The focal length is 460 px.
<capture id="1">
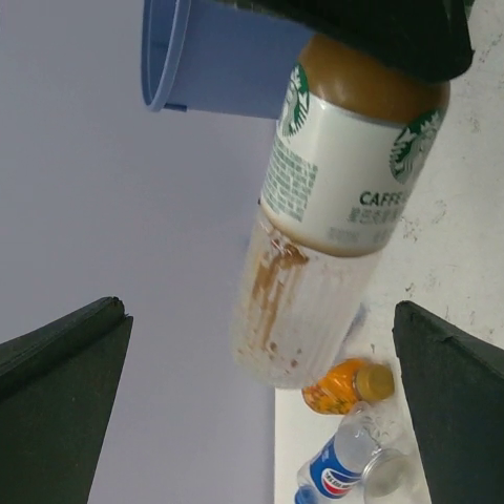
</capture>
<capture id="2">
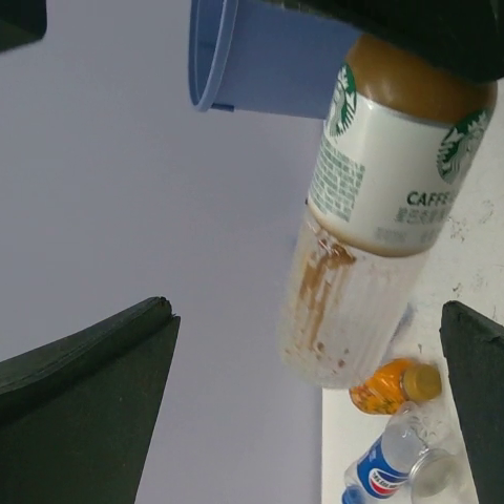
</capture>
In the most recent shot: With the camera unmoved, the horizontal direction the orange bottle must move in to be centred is left.
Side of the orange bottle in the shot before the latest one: right.
